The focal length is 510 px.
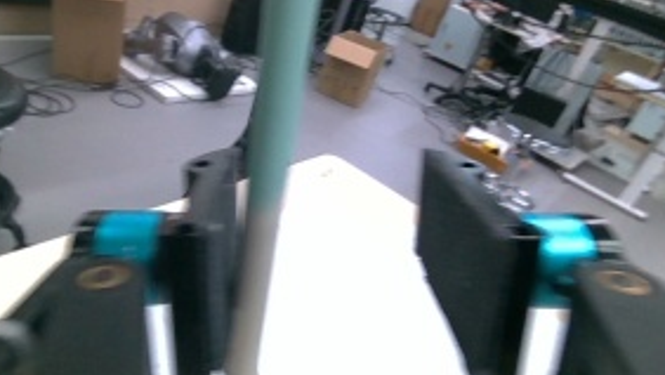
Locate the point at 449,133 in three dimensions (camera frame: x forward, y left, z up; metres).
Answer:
(3.362, -0.737, 0.351)

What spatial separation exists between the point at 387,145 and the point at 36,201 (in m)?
1.829

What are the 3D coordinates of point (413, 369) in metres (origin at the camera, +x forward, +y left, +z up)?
(0.488, -0.073, -0.167)

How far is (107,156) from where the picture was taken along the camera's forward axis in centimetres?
178.9

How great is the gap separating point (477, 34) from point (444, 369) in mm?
4470

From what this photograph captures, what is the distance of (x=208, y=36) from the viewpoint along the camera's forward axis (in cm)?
258.3

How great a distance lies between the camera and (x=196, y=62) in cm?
249.9

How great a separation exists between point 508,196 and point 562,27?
6.702 ft

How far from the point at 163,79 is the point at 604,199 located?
103.97 inches

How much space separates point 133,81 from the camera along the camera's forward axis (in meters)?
2.368

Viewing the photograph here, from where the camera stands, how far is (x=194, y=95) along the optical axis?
7.960ft

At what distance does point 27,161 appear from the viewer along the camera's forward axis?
1.599 meters

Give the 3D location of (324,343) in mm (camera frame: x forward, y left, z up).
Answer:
(471, 9, -141)

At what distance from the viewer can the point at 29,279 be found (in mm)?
407

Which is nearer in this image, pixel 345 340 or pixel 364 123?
pixel 345 340

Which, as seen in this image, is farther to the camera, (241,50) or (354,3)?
(354,3)

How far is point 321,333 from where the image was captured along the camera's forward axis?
481 millimetres

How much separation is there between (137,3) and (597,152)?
3511mm

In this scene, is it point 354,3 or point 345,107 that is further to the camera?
point 354,3

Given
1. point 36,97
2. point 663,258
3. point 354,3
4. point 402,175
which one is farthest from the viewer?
point 354,3

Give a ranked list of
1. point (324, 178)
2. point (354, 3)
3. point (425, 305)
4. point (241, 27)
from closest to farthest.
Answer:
point (425, 305)
point (324, 178)
point (241, 27)
point (354, 3)

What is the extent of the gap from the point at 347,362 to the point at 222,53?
2.460 metres

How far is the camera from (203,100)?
8.162ft
